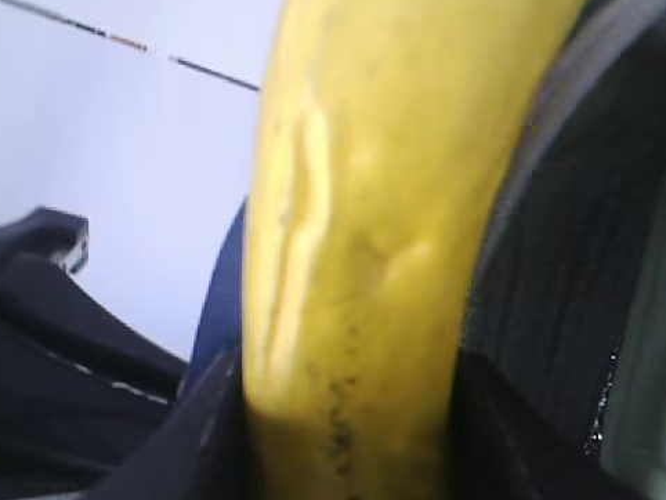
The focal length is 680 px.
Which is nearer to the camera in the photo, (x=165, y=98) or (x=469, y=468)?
(x=469, y=468)

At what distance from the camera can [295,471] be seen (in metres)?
0.098

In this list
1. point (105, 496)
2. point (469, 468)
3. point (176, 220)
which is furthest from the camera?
point (176, 220)

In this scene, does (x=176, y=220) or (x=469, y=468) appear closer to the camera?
(x=469, y=468)

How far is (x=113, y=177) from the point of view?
54.7 cm

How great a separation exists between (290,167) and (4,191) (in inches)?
21.27

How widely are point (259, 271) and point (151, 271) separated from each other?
17.66 inches

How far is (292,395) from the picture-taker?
9.4 cm

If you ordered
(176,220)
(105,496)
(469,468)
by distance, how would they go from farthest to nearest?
1. (176,220)
2. (469,468)
3. (105,496)

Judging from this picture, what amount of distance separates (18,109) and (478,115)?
57.5cm

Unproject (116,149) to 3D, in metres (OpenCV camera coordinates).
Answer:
(-0.173, -0.080, 0.553)

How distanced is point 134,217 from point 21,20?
212 mm

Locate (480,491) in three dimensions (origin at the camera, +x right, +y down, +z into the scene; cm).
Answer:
(2.1, 3.4, 9.4)

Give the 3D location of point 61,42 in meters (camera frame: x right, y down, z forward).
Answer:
(-0.228, -0.175, 0.585)

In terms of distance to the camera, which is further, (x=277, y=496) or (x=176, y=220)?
(x=176, y=220)

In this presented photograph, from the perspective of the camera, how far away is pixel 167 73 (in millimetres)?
566

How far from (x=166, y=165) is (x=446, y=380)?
0.480 m

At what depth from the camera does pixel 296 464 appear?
0.321 ft

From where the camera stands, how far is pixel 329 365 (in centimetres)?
9.1

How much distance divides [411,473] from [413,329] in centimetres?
2.3

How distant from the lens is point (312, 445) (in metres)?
0.096

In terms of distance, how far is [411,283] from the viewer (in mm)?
87

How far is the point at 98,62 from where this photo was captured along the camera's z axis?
0.576 metres
